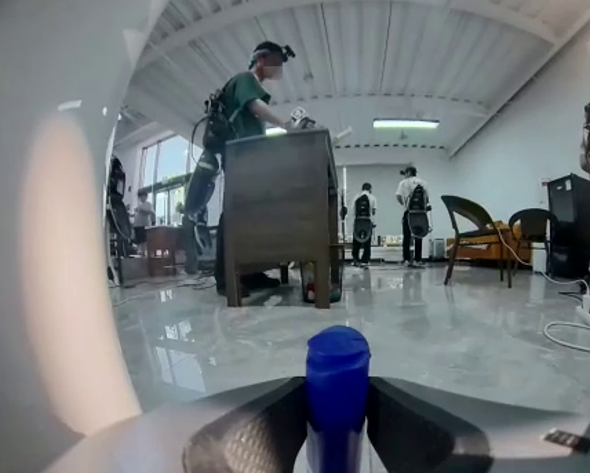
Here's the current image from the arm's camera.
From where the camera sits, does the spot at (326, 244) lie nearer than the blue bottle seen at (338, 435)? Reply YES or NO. NO
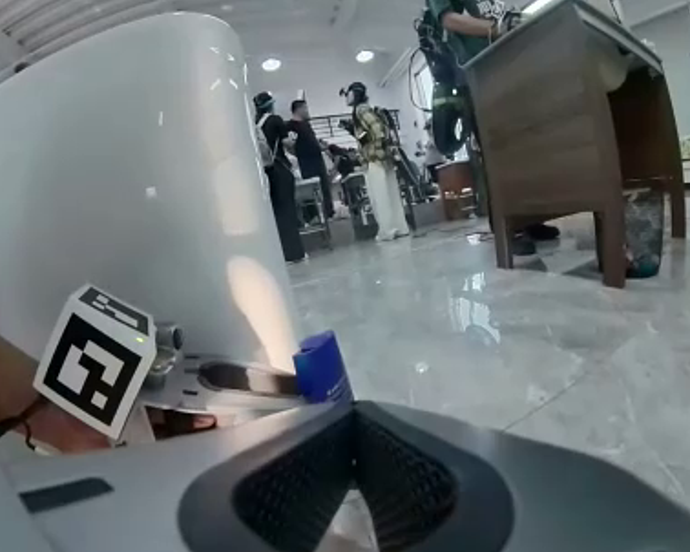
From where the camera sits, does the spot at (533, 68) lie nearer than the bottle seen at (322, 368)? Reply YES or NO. NO
